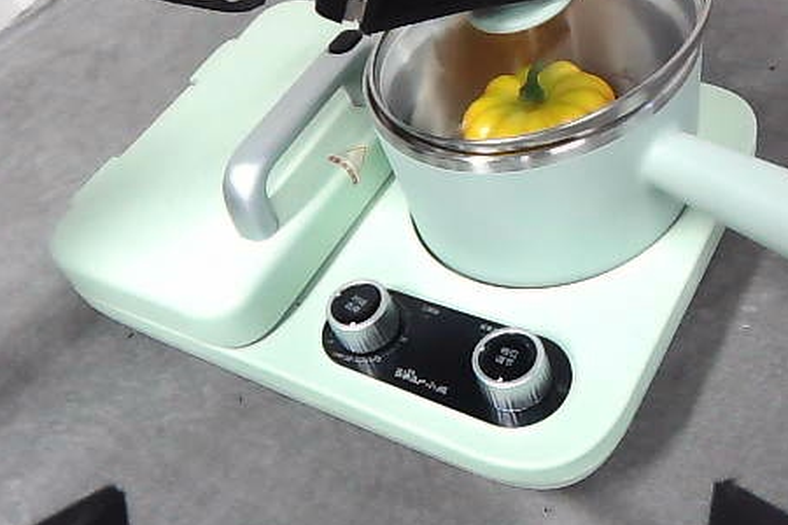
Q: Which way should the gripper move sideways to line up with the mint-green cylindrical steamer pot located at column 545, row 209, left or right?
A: right
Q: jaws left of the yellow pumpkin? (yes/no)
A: yes
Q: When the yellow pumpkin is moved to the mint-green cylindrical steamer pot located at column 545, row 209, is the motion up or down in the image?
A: down
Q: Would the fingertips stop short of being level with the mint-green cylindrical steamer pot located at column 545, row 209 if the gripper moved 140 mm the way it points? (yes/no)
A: yes
